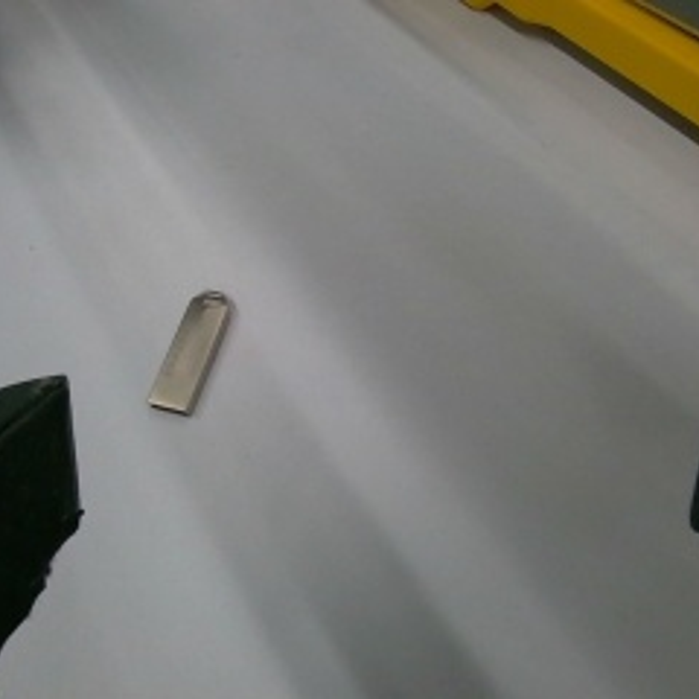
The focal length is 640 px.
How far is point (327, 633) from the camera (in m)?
0.15
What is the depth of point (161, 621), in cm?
15.4
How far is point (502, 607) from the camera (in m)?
0.14
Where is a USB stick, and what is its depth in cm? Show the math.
Pixel: (190, 353)
Opposite edges: (168, 410), (217, 291)
Size in the image = sqrt((217 - 168)^2 + (410 - 291)^2) = 129 px
Real size ≈ 3.9 cm
Depth = focal length * real size / size in the image = 640 * 3.9 / 129 = 19.3 cm
